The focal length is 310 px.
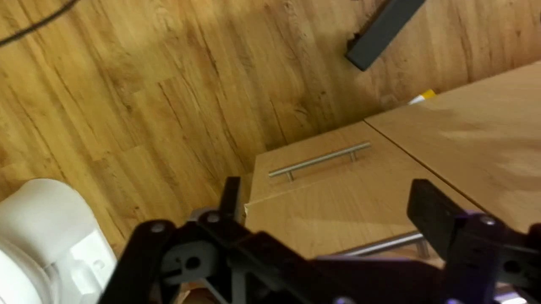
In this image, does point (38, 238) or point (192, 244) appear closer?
point (192, 244)

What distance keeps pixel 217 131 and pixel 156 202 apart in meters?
0.318

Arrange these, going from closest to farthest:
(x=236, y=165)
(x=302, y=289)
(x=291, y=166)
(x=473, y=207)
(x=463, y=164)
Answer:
(x=302, y=289) < (x=473, y=207) < (x=463, y=164) < (x=291, y=166) < (x=236, y=165)

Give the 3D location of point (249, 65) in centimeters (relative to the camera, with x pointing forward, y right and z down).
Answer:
(86.0, -5.9, -24.4)

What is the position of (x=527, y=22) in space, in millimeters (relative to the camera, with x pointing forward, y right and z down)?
(821, 678, -346)

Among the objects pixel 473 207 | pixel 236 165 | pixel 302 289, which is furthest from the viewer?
pixel 236 165

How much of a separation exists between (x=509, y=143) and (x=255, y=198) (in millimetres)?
425

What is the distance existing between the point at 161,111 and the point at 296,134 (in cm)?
40.2

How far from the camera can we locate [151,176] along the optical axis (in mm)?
974

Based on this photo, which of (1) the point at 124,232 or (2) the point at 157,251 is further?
(1) the point at 124,232

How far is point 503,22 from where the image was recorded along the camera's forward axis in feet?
2.689

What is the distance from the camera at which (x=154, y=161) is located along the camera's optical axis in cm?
95.8

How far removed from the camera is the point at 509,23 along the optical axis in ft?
2.692

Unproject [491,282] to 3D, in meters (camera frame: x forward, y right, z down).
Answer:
(0.079, 0.056, 0.033)

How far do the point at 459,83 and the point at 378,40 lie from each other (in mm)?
283

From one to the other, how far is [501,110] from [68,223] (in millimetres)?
1174

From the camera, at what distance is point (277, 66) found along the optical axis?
0.858 m

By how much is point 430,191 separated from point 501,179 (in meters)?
0.353

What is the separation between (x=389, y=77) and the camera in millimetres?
860

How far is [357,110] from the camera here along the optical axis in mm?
888

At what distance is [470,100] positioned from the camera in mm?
735

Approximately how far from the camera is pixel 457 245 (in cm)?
9.4

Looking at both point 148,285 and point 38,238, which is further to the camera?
point 38,238
